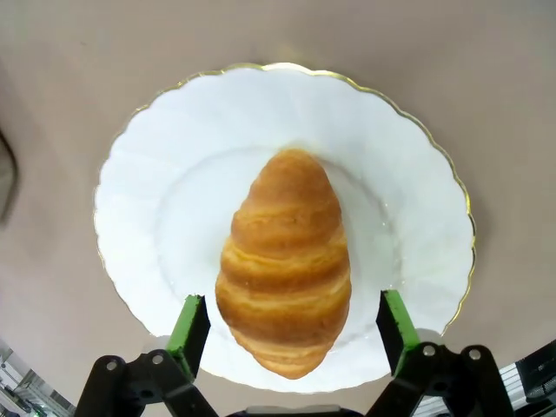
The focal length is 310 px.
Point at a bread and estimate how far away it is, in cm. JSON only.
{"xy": [285, 260], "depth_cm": 12.9}
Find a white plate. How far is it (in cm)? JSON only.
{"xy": [174, 156], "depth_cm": 14.6}
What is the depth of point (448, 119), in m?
0.125
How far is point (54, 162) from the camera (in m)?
0.175
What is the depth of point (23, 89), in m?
0.153
